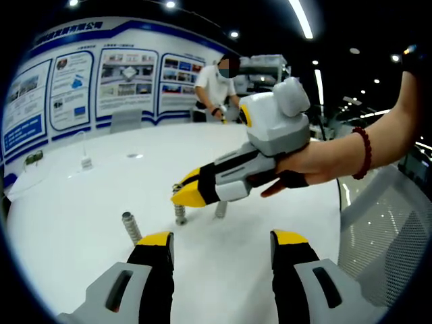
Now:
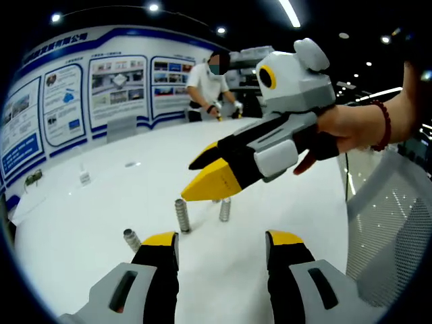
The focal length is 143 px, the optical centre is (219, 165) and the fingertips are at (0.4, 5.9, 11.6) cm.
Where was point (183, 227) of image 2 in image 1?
[180, 219]
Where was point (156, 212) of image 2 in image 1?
[154, 203]
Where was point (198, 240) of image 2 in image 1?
[194, 233]
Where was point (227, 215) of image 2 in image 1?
[223, 212]
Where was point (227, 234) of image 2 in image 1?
[222, 230]
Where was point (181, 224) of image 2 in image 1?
[177, 216]
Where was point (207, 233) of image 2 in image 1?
[203, 227]
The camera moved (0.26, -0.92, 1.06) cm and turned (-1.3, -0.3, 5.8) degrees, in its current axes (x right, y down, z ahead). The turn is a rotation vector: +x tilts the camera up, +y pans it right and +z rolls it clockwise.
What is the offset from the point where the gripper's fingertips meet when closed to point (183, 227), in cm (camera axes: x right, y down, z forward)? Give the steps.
Same point in image 1: (180, 219)
Lens distortion: small
Corrected for the turn = (180, 219) rotated by (1.3, 0.3, -5.8) degrees = (187, 219)
Disparity in y = 219 - 227 = -8 px, too small to triangulate
Depth by eye ≈ 19.1 cm
Right of the camera ≈ -5.2 cm
Down from the camera ≈ 9.0 cm
From the fingertips = (right, down, depth) - fingertips = (-5.2, 9.0, 19.1) - (0.4, 5.9, 11.6) = (-5.6, 3.1, 7.5) cm
Between the fingers? no
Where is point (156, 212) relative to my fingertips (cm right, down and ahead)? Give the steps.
Same point in image 1: (154, 203)
Lens distortion: too large to triangulate
Depth by eye ≈ 23.0 cm
Right of the camera ≈ -11.2 cm
Down from the camera ≈ 8.5 cm
From the fingertips = (right, down, depth) - fingertips = (-11.2, 8.5, 23.0) - (0.4, 5.9, 11.6) = (-11.6, 2.6, 11.4) cm
Between the fingers? no
